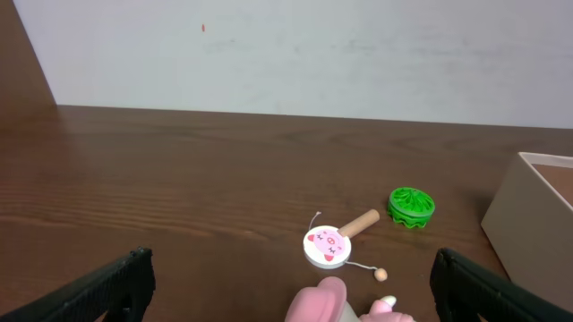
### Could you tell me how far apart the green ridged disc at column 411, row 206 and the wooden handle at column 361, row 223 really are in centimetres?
6.5 cm.

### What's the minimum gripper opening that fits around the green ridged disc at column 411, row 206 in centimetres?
5.0 cm.

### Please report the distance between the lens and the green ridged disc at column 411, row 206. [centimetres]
34.0 cm.

